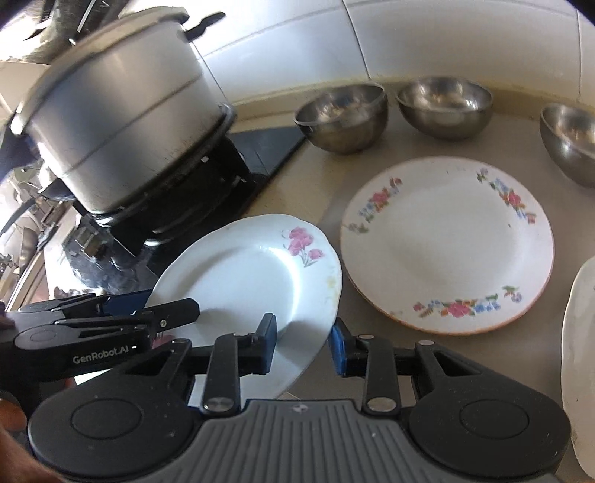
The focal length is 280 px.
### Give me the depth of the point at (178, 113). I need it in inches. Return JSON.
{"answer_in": 10}

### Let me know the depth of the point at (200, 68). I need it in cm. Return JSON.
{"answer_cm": 27}

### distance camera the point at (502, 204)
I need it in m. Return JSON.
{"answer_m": 0.18}

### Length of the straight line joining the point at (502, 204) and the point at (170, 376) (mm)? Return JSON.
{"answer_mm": 241}

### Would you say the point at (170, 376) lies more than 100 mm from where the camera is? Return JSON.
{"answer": false}

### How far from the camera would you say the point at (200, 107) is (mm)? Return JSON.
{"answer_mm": 281}

